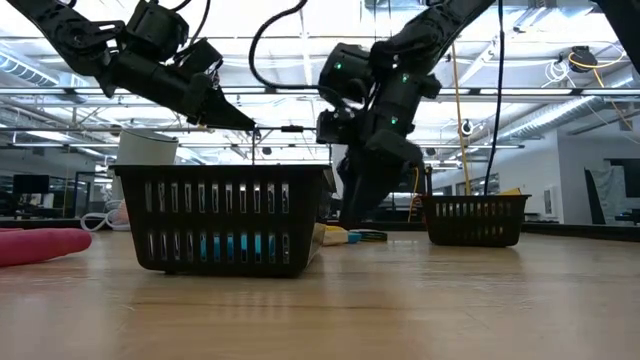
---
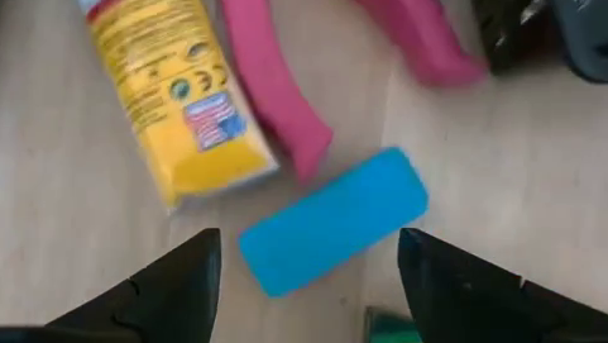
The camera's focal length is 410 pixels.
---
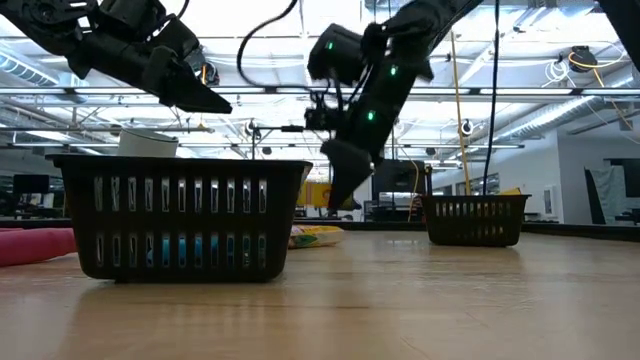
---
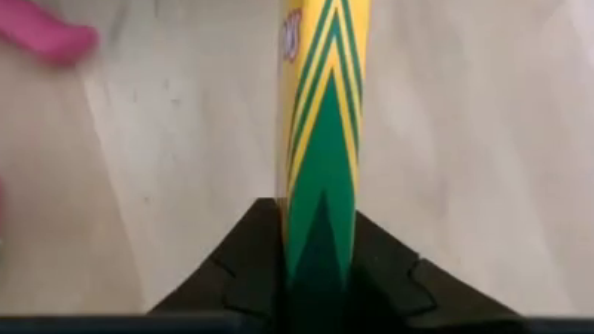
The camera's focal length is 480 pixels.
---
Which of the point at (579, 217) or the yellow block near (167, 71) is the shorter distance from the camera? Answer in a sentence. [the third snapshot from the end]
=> The yellow block near (167, 71) is in front.
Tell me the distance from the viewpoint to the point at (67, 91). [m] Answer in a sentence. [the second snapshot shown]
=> The camera is 0.130 meters from the point at (67, 91).
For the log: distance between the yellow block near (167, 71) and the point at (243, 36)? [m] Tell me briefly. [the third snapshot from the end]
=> Close to 0.024 meters.
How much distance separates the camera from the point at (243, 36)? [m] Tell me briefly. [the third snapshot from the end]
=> 0.119 meters, roughly.
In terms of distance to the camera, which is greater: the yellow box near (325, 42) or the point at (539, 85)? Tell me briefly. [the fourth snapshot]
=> Looks like the point at (539, 85).
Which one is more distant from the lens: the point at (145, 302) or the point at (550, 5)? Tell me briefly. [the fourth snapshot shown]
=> Probably the point at (550, 5).
